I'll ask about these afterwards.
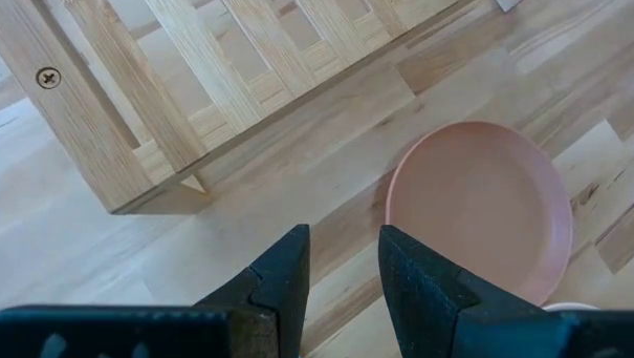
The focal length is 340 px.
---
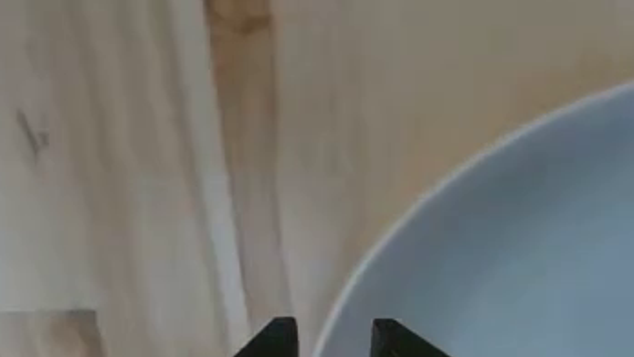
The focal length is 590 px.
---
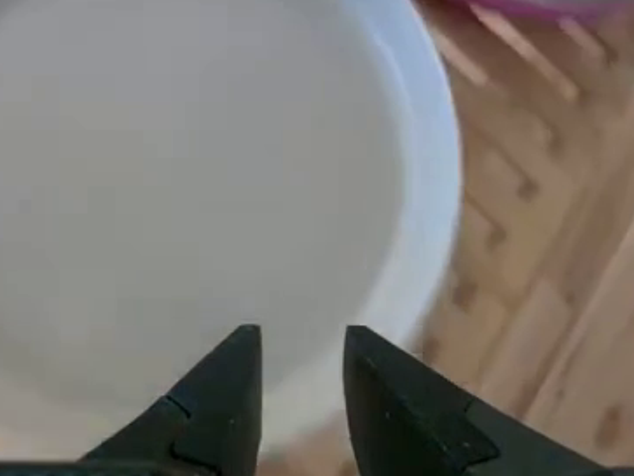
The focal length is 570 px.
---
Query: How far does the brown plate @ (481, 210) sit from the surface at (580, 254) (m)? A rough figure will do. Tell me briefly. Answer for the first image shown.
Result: approx 0.12 metres
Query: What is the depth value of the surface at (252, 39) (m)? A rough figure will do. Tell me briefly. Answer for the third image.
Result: The surface at (252, 39) sits about 0.19 metres away.
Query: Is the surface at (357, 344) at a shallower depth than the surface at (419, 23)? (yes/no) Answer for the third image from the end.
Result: No
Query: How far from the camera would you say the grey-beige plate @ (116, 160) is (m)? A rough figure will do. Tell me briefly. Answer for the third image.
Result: 0.17 metres, roughly.
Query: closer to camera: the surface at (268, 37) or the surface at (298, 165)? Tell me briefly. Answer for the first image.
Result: The surface at (268, 37) sits closer.
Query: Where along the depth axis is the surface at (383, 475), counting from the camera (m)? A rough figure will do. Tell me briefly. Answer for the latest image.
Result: Its depth is about 0.08 metres.
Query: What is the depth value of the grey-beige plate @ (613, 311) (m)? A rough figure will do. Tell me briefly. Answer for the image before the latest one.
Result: 0.15 metres or so.
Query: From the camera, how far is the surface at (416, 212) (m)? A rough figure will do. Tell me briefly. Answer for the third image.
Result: Maybe 0.19 metres.
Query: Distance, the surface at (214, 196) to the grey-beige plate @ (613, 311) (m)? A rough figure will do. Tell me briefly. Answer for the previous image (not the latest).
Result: Roughly 0.11 metres in a straight line.
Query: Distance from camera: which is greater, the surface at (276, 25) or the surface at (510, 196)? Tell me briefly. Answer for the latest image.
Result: That's the surface at (510, 196).
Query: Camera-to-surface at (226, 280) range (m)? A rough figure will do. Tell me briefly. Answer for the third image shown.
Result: Close to 0.17 metres.
